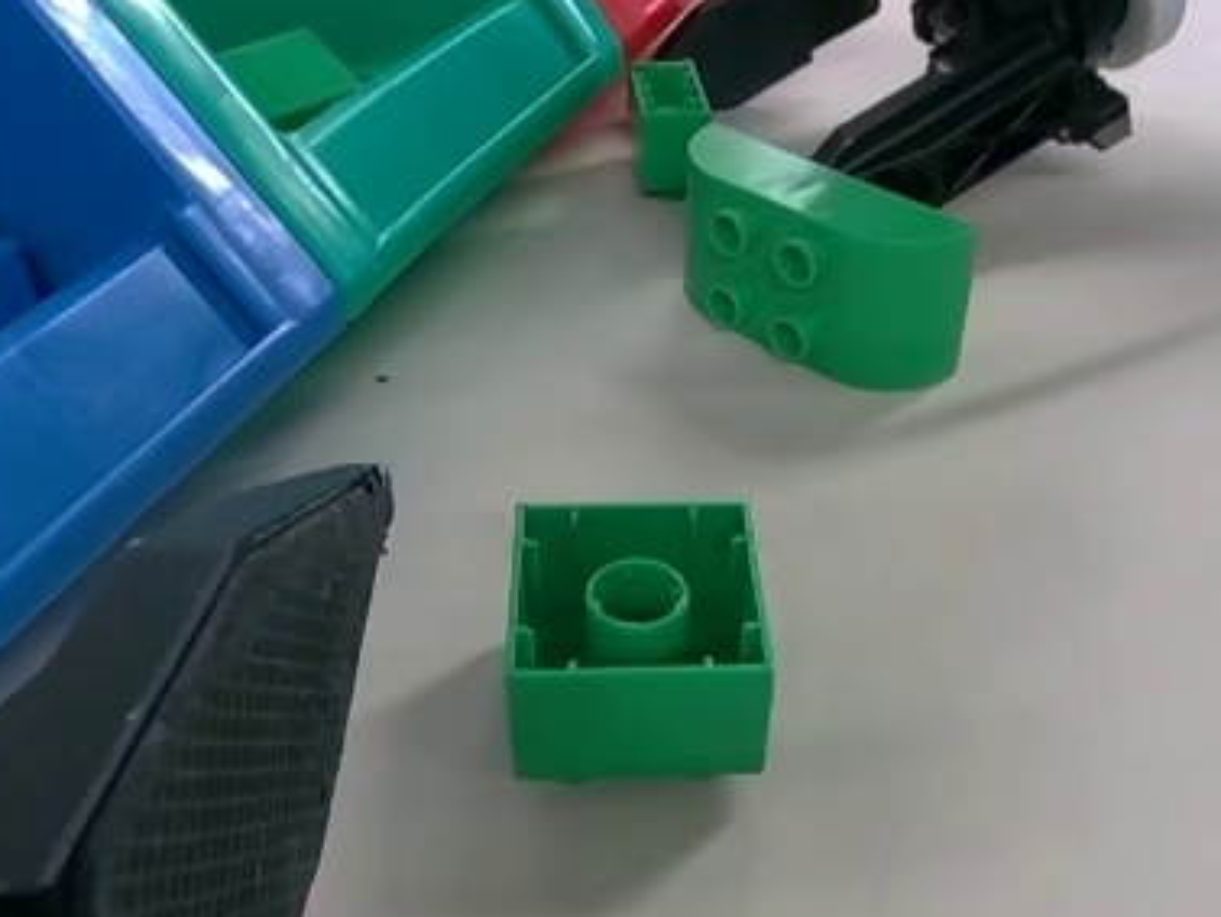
I need the width of the square brick near (642, 639). [cm]

approximately 3.1 centimeters

What's the camera's distance to the square brick near (642, 639)? [cm]

approximately 15.4 centimeters

